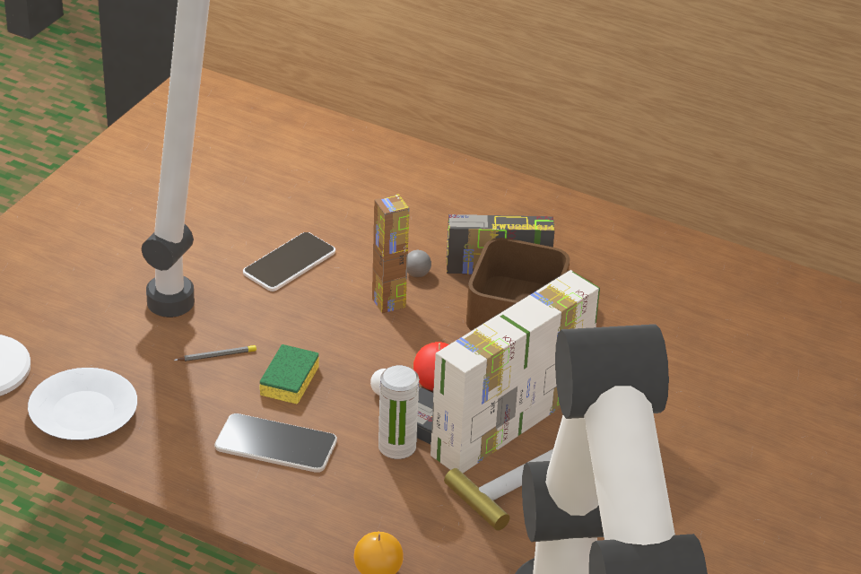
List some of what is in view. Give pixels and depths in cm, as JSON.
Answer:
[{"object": "phone", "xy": [289, 261], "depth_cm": 313.6}, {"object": "box", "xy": [390, 253], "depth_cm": 299.0}]

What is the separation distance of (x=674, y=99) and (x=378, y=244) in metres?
0.53

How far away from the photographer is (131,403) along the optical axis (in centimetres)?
285.1

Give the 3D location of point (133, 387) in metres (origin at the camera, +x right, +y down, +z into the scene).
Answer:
(-0.426, 0.143, 2.874)

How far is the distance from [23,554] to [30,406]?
0.94 meters

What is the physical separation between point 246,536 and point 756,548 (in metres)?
0.68

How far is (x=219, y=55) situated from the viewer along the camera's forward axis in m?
3.55

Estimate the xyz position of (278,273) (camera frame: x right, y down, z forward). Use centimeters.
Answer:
(-23.6, -2.0, 311.0)

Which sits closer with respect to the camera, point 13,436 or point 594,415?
point 594,415

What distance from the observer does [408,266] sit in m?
3.11

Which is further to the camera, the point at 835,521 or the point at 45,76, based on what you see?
the point at 45,76

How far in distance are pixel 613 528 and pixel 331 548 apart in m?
0.64

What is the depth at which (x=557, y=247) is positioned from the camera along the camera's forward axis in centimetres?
320.3

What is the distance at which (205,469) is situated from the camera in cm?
277.4

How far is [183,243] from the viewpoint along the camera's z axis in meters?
2.97

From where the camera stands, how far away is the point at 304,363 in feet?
9.56

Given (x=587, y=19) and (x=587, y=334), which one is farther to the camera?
(x=587, y=19)

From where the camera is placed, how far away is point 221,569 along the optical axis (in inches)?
144.92
